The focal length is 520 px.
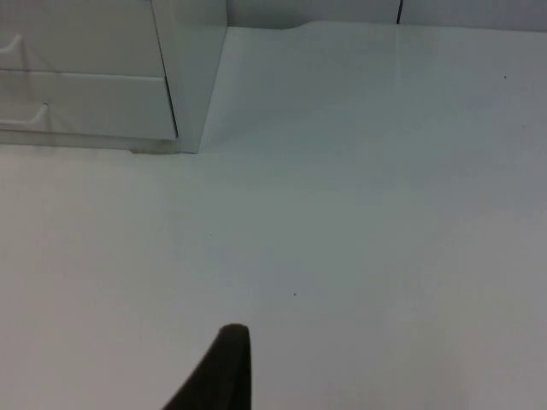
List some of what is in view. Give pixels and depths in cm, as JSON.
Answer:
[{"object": "cabinet", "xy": [195, 77], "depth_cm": 52.3}]

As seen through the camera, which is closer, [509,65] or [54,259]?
[54,259]

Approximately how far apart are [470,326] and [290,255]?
15.9 cm

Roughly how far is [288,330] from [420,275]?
0.126 m

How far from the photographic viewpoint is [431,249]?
0.469m

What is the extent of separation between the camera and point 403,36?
685mm

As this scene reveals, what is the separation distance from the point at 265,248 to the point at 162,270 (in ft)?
0.304

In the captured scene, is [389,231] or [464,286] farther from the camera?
[389,231]

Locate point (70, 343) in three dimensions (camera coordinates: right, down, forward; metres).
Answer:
(-0.159, 0.098, 0.415)

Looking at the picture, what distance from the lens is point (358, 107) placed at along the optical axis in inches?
23.45

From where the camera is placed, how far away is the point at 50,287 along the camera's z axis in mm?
447

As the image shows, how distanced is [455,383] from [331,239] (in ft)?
0.518

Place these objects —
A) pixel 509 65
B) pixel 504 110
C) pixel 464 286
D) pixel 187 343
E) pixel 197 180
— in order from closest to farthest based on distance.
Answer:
pixel 187 343 → pixel 464 286 → pixel 197 180 → pixel 504 110 → pixel 509 65

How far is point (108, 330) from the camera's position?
42.1 centimetres

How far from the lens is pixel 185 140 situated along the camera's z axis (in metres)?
0.536

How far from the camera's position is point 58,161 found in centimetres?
54.3

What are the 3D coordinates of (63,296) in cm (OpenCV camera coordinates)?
(-17.5, 6.5, 44.1)

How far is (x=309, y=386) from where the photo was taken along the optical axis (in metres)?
0.391
